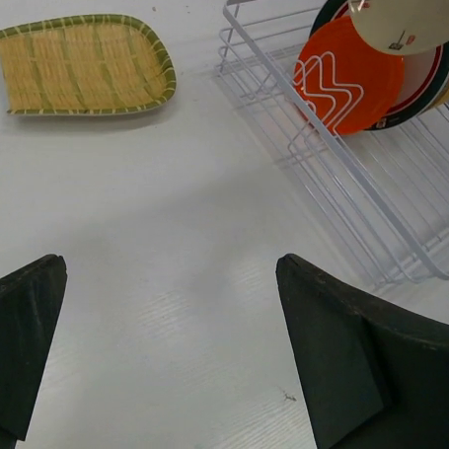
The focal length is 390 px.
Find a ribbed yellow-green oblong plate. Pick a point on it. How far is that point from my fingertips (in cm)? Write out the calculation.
Where the fingertips would meet: at (171, 260), depth ≈ 14.9 cm
Ribbed yellow-green oblong plate: at (83, 64), depth ≈ 49.8 cm
Ahead = object depth - fingertip depth = 49.8 - 14.9 = 34.9 cm
Right of the fingertips ≈ -12.8 cm
Down from the fingertips ≈ -21.5 cm
Straight-line distance = √(ahead² + right² + down²) = √(34.9² + (-12.8)² + (-21.5)²) = 42.9 cm
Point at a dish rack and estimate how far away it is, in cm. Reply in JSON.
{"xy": [404, 194], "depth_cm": 54.9}
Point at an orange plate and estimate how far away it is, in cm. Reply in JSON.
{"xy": [359, 64], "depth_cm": 48.0}
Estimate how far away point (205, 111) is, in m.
0.529
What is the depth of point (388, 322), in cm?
8.0
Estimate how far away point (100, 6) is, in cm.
56.9
